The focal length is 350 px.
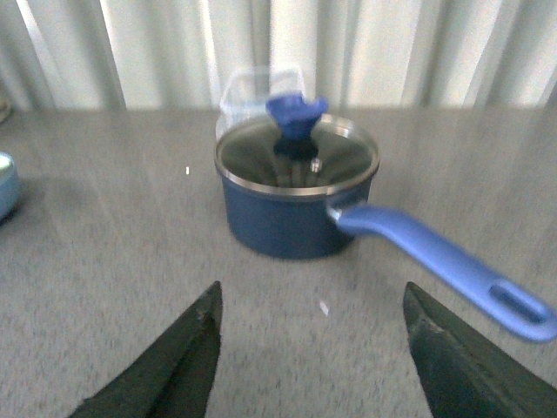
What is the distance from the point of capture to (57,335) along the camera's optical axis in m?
0.293

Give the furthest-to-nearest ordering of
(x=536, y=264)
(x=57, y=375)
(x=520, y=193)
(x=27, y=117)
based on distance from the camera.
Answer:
(x=27, y=117), (x=520, y=193), (x=536, y=264), (x=57, y=375)

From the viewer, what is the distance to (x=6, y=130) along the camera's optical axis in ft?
2.118

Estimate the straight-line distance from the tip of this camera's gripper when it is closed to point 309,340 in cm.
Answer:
20.4

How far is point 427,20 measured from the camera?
2.022 ft

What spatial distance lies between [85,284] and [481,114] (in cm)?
71.4

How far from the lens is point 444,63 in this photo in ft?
2.221

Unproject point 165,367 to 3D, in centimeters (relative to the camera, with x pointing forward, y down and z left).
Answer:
(6.7, 3.0, 2.2)

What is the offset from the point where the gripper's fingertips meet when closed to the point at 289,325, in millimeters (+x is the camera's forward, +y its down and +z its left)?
(197, 74, -1)

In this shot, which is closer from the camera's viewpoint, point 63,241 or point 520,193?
point 63,241

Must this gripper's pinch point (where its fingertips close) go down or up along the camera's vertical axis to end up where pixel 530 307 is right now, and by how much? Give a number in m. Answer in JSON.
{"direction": "down", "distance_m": 0.030}

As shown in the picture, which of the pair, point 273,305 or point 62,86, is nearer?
point 273,305

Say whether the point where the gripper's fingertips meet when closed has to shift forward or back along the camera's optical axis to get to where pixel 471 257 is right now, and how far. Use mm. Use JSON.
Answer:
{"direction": "forward", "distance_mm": 124}

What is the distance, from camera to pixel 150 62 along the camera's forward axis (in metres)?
0.669

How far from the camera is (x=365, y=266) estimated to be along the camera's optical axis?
0.350 m

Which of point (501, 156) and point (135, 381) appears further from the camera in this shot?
point (501, 156)

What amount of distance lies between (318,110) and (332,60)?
0.393 m

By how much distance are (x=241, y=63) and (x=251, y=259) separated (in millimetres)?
459

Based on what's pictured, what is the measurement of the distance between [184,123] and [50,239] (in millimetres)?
337

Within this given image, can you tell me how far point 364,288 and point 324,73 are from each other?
1.615 feet

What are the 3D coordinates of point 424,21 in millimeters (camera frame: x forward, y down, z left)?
(615, -344, -260)

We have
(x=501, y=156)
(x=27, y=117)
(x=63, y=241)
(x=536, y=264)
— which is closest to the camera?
(x=536, y=264)

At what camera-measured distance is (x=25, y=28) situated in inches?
25.07

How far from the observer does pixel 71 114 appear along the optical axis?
2.302ft

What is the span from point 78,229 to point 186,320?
388 mm

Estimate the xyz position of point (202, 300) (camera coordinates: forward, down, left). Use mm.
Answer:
(90, 23, 20)

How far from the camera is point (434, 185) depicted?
46.9 centimetres
